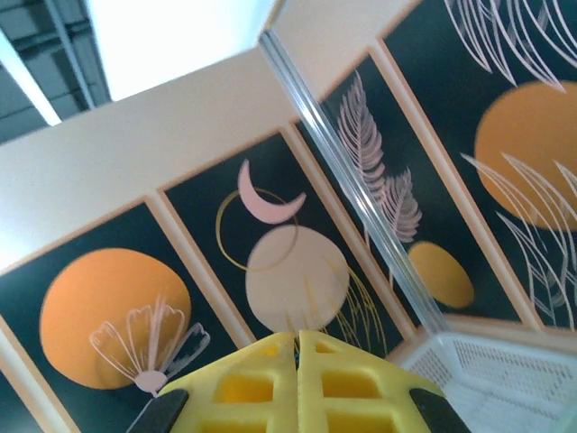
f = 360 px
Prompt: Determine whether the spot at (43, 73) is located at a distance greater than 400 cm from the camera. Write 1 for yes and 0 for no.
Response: 0

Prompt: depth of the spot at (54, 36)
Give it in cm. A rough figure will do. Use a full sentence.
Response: Looking through the camera, the spot at (54, 36) is about 224 cm away.

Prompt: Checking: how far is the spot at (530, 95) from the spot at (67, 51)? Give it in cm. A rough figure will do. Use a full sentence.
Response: The estimated distance from the spot at (67, 51) to the spot at (530, 95) is 274 cm.

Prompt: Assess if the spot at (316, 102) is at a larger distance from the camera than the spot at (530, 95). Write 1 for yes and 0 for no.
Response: 1

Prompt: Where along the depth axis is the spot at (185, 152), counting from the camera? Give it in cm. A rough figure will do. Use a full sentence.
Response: The z-distance from the camera to the spot at (185, 152) is 77 cm.

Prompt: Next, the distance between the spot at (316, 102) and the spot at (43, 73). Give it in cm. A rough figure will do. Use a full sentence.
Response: The segment joining the spot at (316, 102) and the spot at (43, 73) has a length of 285 cm.

